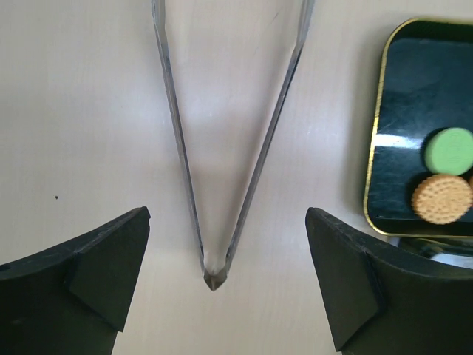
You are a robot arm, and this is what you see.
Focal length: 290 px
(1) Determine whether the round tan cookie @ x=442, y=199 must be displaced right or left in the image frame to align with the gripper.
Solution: left
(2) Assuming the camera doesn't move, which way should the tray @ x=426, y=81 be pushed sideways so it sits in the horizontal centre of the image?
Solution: left
